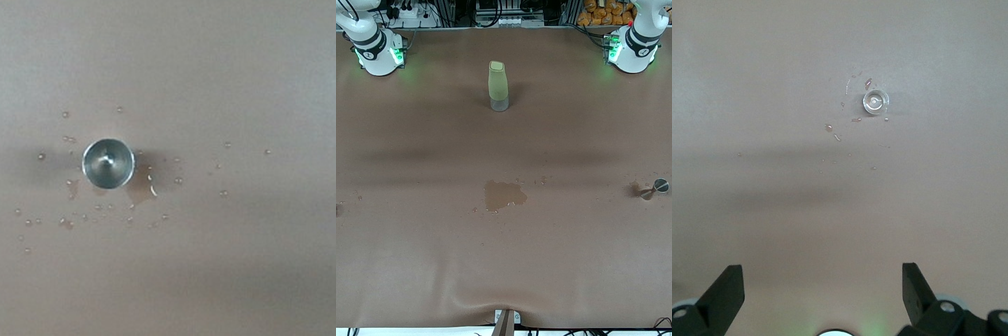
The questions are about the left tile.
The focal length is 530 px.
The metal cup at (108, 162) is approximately 50 millimeters in width.
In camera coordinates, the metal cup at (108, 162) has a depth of 503 millimeters.
